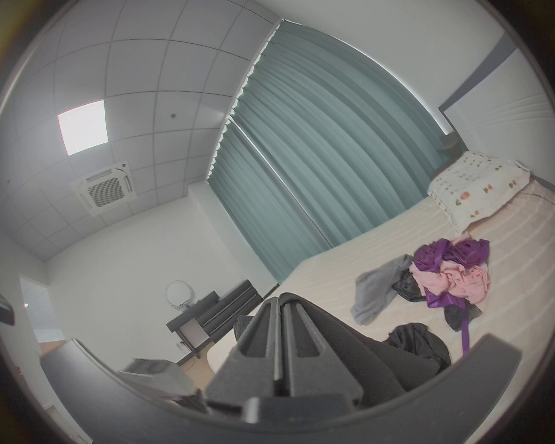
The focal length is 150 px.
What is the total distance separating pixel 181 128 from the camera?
68.19 inches

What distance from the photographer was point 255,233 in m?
2.828

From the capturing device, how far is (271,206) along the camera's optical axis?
229.3 centimetres

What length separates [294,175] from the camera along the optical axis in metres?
1.836

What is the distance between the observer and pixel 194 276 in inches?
100.62

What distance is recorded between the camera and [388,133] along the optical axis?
1037mm

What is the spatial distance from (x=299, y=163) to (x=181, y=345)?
11.106 ft

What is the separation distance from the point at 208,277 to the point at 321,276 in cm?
241.3

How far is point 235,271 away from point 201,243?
2.988 feet

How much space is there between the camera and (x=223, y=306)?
90.94 inches

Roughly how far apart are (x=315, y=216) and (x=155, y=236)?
2999mm

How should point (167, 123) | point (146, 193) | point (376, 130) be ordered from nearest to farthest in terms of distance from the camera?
point (376, 130) < point (167, 123) < point (146, 193)

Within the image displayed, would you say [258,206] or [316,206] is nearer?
[316,206]

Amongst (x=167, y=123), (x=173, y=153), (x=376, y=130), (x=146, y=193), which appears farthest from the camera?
(x=146, y=193)

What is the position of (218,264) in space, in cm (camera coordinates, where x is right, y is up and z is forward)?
(-119.6, -85.6, 289.1)

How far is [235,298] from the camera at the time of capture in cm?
250.6

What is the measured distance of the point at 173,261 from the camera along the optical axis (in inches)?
97.24

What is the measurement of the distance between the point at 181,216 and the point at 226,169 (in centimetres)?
146.7

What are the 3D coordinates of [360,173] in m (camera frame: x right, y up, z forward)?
(0.840, 0.497, 1.347)

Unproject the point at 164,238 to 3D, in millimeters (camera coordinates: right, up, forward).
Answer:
(-2253, -323, 2561)

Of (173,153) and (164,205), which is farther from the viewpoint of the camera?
(164,205)

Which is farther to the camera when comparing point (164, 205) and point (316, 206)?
point (164, 205)

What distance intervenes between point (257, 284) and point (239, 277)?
414 millimetres
